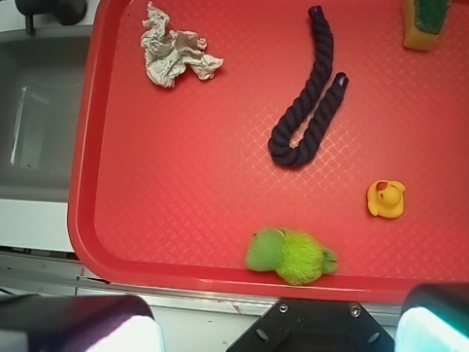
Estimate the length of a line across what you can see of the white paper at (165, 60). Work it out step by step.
Real span ~ 5.4 cm
Edges: (152, 81), (186, 31)
Apparent span = sqrt((186 - 152)**2 + (81 - 31)**2) = 60 px
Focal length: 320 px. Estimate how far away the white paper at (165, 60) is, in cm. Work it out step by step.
Distance from the camera = focal length * real span / apparent span = 320 * 5.4 / 60 = 28.8 cm
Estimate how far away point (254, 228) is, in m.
0.29
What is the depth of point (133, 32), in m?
0.31
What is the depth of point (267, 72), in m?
0.30
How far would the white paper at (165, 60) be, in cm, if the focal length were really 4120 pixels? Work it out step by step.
Distance from the camera = focal length * real span / apparent span = 4120 * 5.4 / 60 = 370.8 cm
